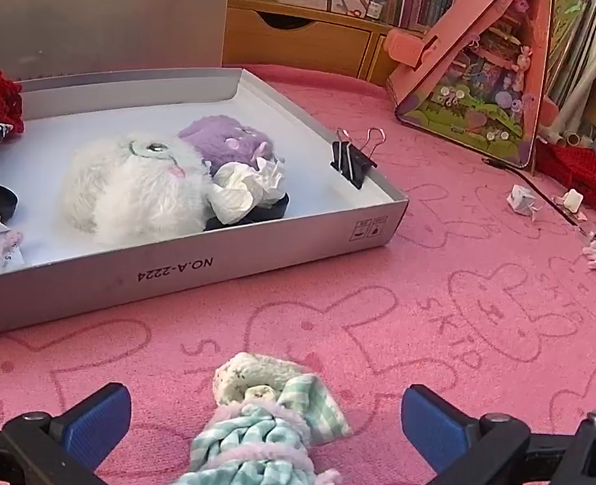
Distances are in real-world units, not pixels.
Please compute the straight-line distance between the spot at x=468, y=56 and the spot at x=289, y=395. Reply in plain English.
It's about 45.6 cm.
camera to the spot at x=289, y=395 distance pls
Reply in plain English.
14.5 cm or so.
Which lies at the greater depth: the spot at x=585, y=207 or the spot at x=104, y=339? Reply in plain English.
It's the spot at x=585, y=207.
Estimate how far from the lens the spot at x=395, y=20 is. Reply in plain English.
It's about 56.3 cm away.
